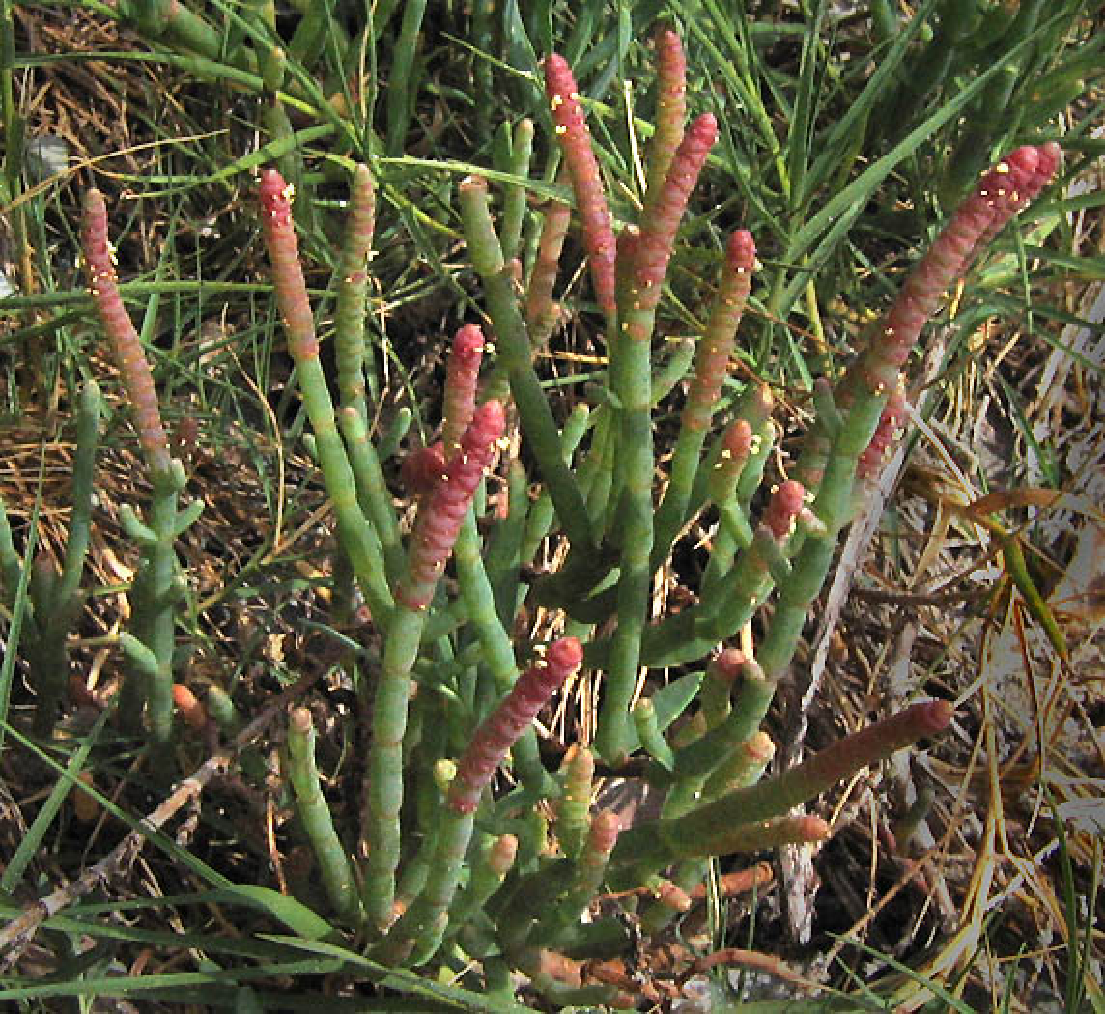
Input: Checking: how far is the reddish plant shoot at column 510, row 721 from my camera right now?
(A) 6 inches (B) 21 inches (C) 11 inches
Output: (C) 11 inches
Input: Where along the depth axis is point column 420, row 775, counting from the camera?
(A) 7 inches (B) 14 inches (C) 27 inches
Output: (B) 14 inches
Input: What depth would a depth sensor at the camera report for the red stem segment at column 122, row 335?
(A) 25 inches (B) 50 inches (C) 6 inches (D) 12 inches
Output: (D) 12 inches
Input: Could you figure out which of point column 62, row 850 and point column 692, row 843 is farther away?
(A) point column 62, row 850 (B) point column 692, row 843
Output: (A) point column 62, row 850
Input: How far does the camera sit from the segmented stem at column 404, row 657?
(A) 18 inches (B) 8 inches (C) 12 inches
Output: (C) 12 inches
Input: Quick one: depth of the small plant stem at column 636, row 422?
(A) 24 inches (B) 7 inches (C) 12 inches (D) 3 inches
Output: (C) 12 inches
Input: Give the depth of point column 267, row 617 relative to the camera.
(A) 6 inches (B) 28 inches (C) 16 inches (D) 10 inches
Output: (C) 16 inches
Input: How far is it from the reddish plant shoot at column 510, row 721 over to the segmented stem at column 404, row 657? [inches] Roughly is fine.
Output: 1 inch
